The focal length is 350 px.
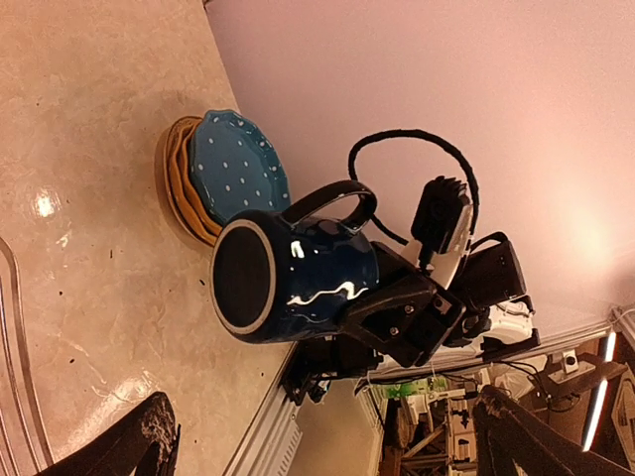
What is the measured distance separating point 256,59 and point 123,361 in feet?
2.039

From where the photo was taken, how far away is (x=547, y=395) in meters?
0.645

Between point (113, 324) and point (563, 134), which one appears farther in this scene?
point (563, 134)

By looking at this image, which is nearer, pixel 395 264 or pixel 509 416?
pixel 509 416

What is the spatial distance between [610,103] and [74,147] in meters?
0.896

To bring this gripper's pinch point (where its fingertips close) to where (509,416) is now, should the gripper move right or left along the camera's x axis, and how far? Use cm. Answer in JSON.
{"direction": "right", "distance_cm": 4.8}

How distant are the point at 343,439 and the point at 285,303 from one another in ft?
2.262

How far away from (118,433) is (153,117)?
435 millimetres

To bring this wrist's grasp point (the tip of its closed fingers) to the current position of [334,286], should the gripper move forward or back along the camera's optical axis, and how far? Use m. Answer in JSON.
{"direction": "forward", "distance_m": 0.114}

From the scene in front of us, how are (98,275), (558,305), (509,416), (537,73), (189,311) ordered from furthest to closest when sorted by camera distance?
(558,305) → (537,73) → (189,311) → (98,275) → (509,416)

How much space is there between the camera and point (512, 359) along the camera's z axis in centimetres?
75.8

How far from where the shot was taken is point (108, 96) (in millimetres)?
339

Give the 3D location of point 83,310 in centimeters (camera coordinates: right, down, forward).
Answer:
(-21.7, 6.7, 26.9)

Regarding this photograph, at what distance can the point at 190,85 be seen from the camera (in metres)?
0.499

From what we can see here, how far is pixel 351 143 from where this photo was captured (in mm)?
684

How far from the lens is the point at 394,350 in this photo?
0.255m

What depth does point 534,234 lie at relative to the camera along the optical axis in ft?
2.137

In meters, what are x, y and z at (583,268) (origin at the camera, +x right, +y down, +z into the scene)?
(0.607, 0.068, 0.643)

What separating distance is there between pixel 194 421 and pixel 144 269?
0.619 ft

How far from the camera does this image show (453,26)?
54.9 centimetres

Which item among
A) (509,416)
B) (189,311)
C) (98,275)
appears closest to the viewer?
(509,416)

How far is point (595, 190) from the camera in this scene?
580 mm

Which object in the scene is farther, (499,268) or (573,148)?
(573,148)

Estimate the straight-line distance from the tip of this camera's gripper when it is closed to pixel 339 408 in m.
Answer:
0.738

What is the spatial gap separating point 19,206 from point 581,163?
881 millimetres

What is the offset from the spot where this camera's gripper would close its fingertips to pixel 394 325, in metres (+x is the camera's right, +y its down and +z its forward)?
(0.055, 0.014, 0.158)

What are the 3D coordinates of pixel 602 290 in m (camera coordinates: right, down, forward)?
(0.685, 0.124, 0.646)
